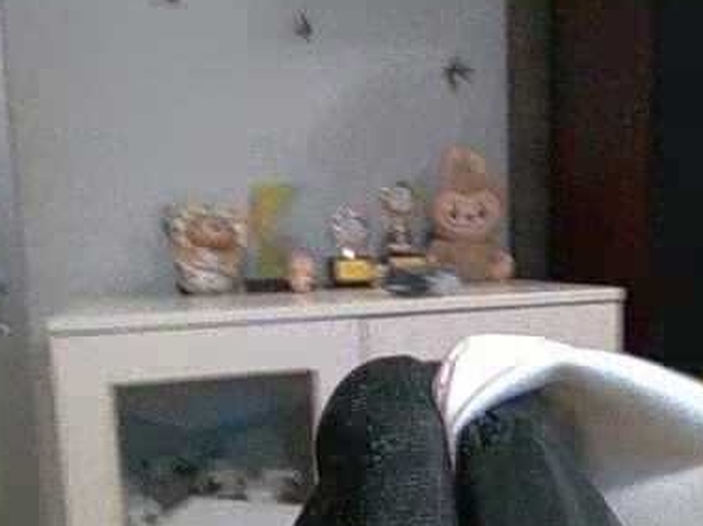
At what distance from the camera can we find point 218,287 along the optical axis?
3.914 ft

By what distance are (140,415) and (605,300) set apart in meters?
0.63

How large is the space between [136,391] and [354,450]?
0.88m

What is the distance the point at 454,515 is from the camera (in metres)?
0.06

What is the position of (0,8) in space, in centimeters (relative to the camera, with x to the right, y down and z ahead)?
(-54.6, -39.4, 122.7)

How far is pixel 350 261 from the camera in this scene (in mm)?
1233

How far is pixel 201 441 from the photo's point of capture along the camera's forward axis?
0.93 meters

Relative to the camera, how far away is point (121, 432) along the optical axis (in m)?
0.90

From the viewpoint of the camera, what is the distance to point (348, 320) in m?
0.95

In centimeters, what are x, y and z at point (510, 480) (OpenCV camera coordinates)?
(1.5, 2.0, 6.8)

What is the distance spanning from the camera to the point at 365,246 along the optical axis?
127.9 cm

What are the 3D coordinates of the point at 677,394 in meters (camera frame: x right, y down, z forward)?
(0.038, 0.015, 0.086)

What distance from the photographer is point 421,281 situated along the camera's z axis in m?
0.99

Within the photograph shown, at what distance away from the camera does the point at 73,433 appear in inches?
34.29
